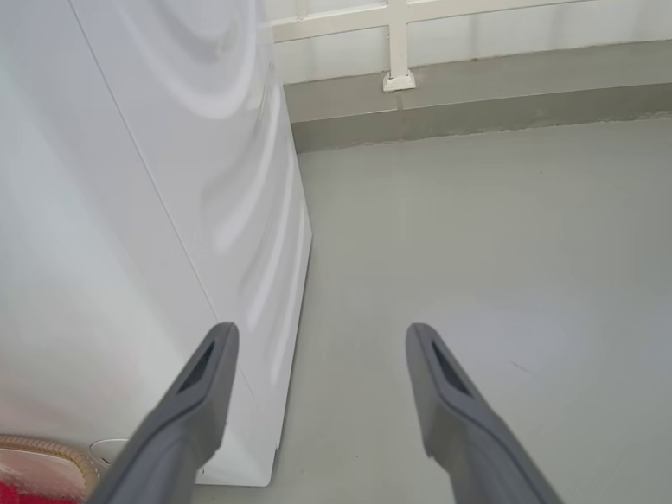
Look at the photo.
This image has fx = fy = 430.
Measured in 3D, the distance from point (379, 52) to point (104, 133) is 110.0 centimetres.
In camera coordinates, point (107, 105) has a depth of 22.0 centimetres.
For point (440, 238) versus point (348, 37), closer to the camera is point (440, 238).
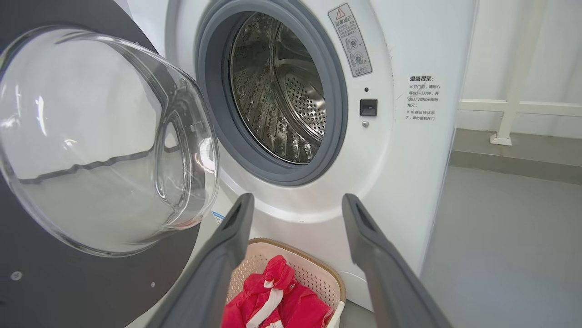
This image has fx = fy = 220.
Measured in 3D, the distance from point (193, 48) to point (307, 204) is 39.8 centimetres.
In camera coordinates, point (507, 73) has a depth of 90.8 centimetres.
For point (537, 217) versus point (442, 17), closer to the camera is point (442, 17).
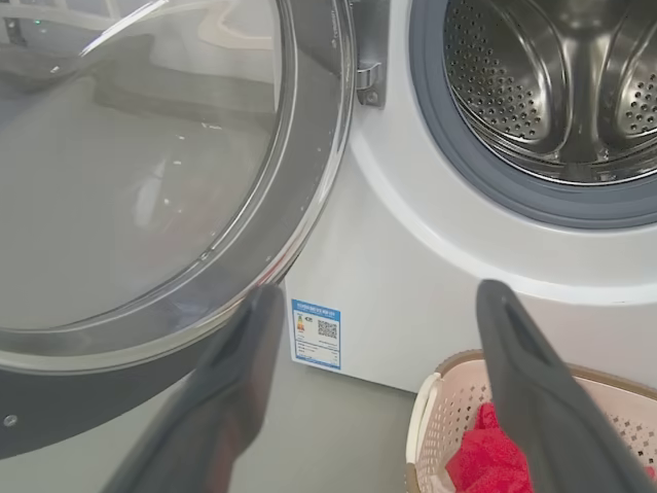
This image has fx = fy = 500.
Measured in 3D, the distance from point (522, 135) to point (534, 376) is 85.6 centimetres.
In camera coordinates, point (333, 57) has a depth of 33.0 centimetres.
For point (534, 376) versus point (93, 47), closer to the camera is point (534, 376).
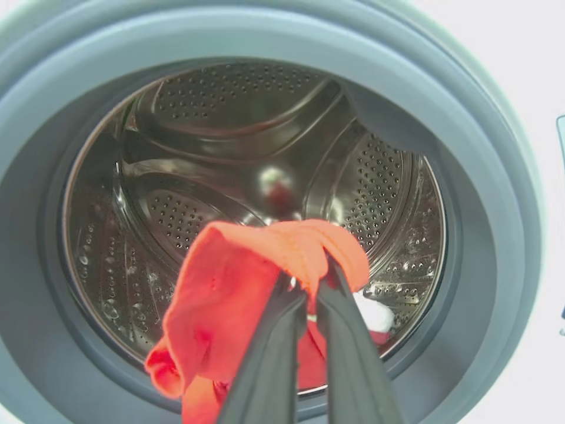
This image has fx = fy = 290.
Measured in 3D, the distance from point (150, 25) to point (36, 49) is 4.6 centimetres.
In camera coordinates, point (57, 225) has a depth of 25.1 centimetres.
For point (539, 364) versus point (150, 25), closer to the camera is point (150, 25).
